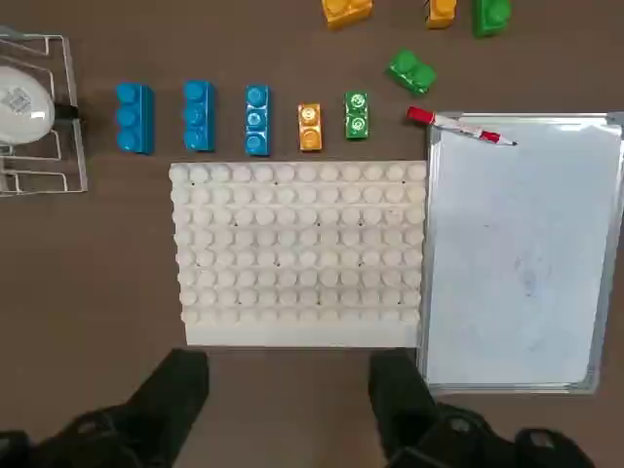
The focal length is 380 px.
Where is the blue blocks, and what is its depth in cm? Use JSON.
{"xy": [195, 117], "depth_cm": 51.6}
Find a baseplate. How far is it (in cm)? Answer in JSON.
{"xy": [296, 249], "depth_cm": 56.9}
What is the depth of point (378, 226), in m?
0.558
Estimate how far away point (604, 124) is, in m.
0.530
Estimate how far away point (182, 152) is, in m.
0.580
